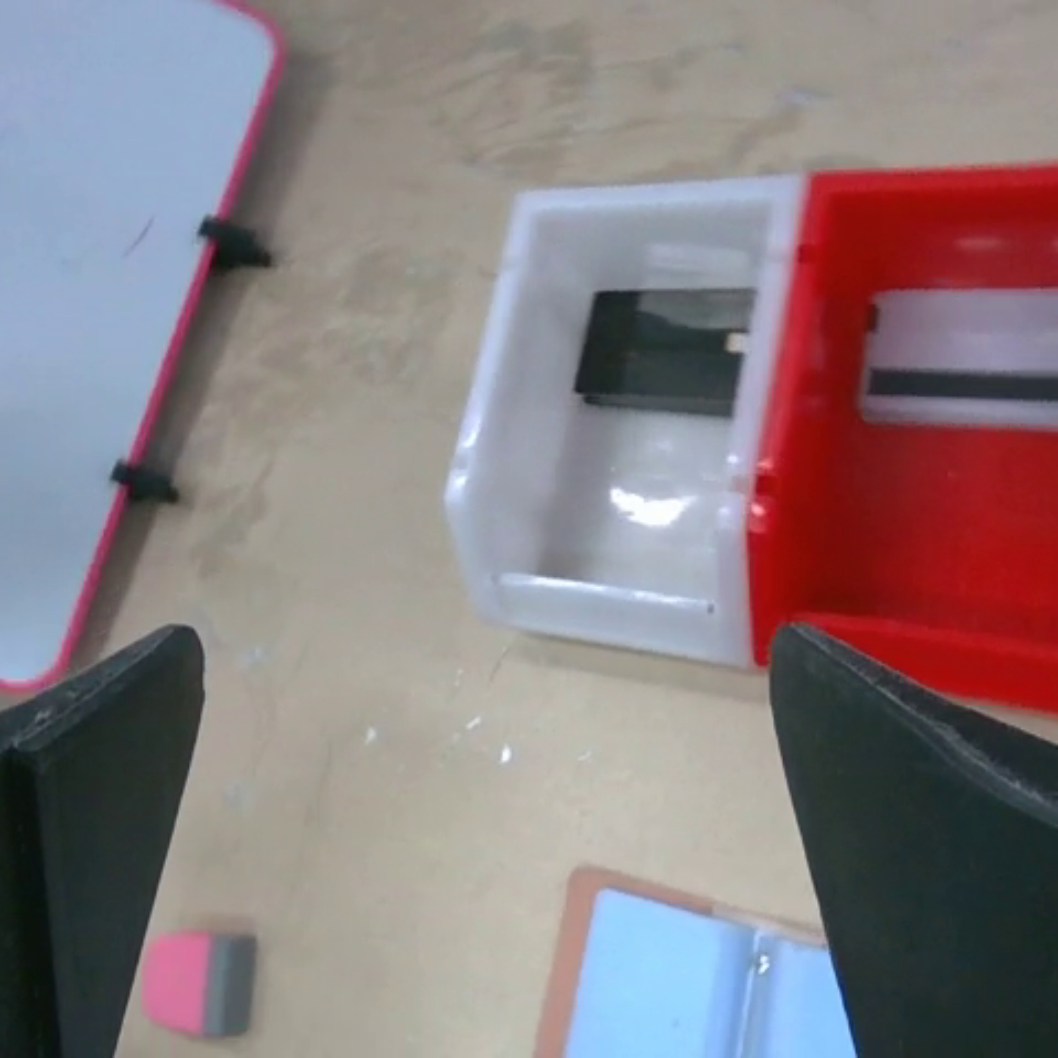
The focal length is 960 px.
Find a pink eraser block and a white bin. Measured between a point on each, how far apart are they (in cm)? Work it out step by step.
Pink eraser block: at (199, 964), depth ≈ 43.9 cm
White bin: at (596, 494), depth ≈ 44.1 cm
Offset across the image ≈ 28.3 cm
Depth offset = 44.1 − 43.9 = 0.2 cm
Total distance = √(offset across the image² + depth offset²) = √(28.3² + 0.2²) = 28.3 cm
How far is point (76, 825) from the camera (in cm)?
10.4
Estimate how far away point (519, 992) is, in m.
0.40
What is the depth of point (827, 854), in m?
0.12
